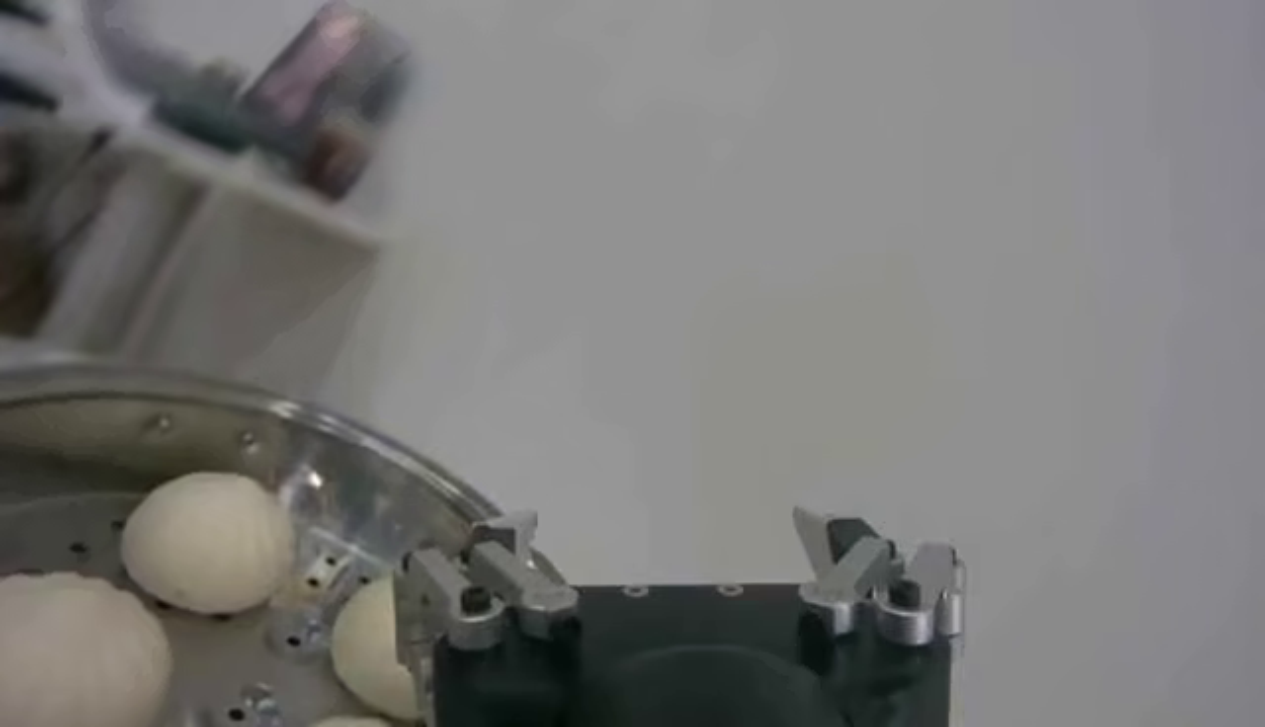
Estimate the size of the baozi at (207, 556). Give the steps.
Actual size ≈ 6.7 cm
Edges: (207, 473), (207, 615)
Size in the image = 615 − 473 = 142 px
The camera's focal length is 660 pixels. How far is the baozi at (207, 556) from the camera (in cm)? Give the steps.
Depth = focal length × actual size ÷ size in the image = 660 × 6.7 ÷ 142 = 31.1 cm
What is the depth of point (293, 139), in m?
0.963
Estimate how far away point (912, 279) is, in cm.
51.9
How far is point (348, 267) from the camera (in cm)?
104.0
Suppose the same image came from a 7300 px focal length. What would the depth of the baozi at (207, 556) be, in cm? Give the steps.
Depth = focal length × actual size ÷ size in the image = 7300 × 6.7 ÷ 142 = 344.4 cm
